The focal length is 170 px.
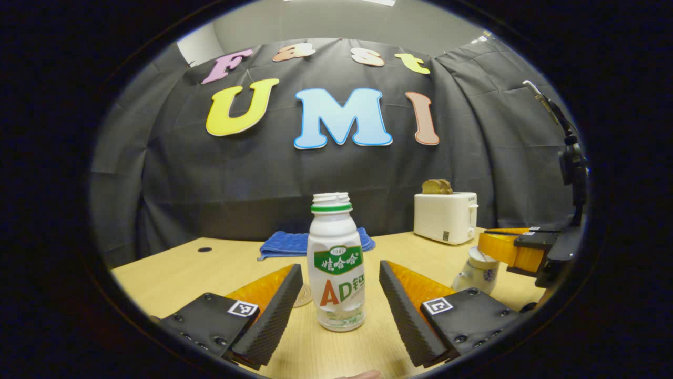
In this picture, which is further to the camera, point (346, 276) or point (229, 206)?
point (229, 206)

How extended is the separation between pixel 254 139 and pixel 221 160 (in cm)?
16.9

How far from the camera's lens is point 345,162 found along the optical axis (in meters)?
0.59

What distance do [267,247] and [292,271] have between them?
0.38 m

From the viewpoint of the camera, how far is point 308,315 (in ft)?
0.66

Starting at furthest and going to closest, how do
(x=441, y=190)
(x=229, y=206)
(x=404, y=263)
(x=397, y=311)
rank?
(x=229, y=206) → (x=441, y=190) → (x=404, y=263) → (x=397, y=311)

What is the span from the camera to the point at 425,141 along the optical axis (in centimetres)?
62.6

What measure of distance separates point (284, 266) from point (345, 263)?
330 mm

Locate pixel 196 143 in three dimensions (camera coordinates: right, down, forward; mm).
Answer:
(-628, -249, 528)

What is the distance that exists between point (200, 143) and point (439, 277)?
3.193 ft

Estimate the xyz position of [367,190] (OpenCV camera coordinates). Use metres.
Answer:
(0.115, -0.009, 0.603)

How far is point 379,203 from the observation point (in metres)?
0.61

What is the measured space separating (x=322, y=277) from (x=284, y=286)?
0.160 feet

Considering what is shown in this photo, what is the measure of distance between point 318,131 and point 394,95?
0.41 m

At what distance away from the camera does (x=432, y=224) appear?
469 millimetres

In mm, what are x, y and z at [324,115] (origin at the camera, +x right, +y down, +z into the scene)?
(-46, -336, 581)

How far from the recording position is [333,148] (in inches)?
23.11

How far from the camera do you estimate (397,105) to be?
2.018ft

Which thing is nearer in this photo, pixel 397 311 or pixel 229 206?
pixel 397 311

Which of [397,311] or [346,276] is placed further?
[346,276]

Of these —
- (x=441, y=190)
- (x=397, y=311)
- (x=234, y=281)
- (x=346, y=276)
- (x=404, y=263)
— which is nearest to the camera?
(x=397, y=311)

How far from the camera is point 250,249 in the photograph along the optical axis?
499 mm

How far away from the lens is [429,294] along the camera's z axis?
0.08 m
